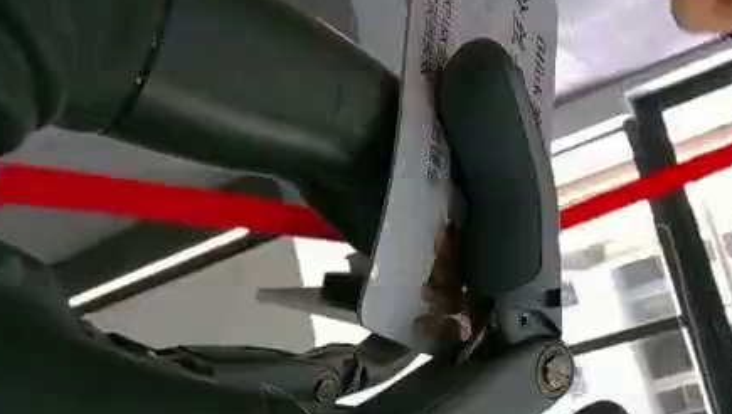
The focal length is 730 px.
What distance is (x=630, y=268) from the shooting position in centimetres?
361.6

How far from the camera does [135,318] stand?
3647 millimetres

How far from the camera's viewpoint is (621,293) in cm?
362.9

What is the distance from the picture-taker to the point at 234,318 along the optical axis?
336.5 centimetres

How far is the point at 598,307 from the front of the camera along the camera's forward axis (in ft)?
12.162

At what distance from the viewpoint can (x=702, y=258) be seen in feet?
10.719

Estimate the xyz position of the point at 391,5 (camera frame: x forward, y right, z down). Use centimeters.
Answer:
(147.4, 5.6, -39.8)

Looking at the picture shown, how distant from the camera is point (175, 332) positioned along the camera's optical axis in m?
3.504

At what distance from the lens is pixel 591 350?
368.8 centimetres

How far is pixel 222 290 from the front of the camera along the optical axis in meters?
3.434
